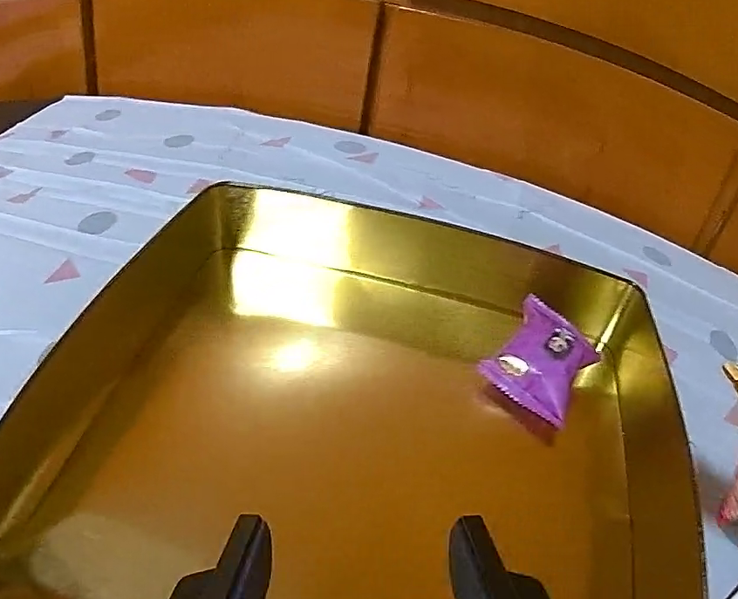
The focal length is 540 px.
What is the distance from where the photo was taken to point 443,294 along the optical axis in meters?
0.339

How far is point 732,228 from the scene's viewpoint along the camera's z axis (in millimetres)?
480

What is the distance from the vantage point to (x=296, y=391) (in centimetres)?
26.6

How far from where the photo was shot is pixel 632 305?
298mm

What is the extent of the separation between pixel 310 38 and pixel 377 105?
10.1cm

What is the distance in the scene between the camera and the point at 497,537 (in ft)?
0.713

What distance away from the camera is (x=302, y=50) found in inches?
20.69

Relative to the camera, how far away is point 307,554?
200 mm

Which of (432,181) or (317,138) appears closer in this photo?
(432,181)

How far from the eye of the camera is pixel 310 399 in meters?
0.264

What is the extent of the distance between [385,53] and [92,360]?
0.419 meters

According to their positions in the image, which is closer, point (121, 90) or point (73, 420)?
point (73, 420)

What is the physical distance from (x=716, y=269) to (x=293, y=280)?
1.380 feet

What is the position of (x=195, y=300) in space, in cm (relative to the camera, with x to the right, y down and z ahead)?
(-10.3, -0.1, 31.0)

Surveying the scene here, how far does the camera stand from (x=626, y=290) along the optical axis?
0.300m

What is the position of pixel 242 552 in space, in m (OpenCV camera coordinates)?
(-0.025, 0.050, 0.096)

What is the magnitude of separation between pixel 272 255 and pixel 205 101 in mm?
346

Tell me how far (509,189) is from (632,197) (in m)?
0.143

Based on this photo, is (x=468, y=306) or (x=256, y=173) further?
(x=256, y=173)

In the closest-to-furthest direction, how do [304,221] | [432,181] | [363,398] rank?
[363,398] < [304,221] < [432,181]

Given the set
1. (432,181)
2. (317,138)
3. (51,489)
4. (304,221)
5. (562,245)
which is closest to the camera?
(51,489)

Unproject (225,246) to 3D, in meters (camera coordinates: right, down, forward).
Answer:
(-0.096, -0.037, 0.350)

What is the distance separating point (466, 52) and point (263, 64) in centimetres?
21.7
